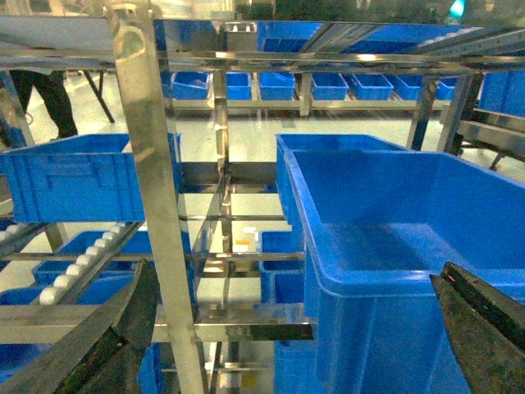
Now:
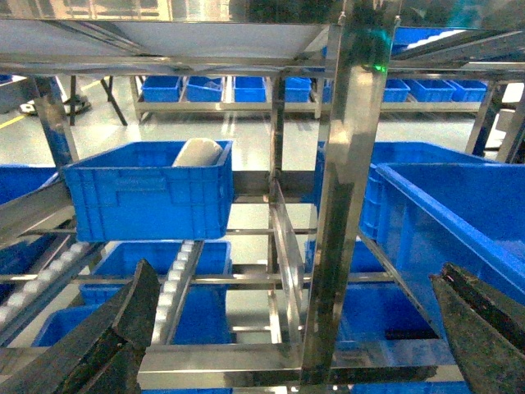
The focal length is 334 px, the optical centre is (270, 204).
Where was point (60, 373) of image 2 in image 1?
on the gripper
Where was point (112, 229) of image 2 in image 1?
[46, 211]
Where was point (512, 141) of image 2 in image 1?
[447, 133]
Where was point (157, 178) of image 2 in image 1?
[84, 163]
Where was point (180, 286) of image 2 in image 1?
[94, 260]
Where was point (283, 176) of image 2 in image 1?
[230, 166]
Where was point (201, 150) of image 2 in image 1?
hidden
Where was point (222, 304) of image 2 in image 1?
hidden
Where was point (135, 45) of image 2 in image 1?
[15, 37]
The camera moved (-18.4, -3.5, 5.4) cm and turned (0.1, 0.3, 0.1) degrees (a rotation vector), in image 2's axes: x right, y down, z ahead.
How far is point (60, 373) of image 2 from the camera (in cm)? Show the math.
In image 1: it moves with the camera, so can't triangulate
Depth by eye ≈ 6.5 cm
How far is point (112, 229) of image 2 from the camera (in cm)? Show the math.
In image 1: (46, 211)
Lens distortion: small
Corrected for the turn = (46, 211) rotated by (-0.1, -0.3, -0.1) degrees = (43, 212)
Shift in x = 43 − 112 = -69 px
Pixels from centre = 43 − 270 = -227 px
Depth = (focal length × move right − pixels from centre × move ahead) ÷ shift = (334 × (-18.4) − (-227) × 5.4) ÷ (-69) = (-6145.6 − (-1225.8)) ÷ (-69) = -4919.8 ÷ (-69) = 71.3 cm
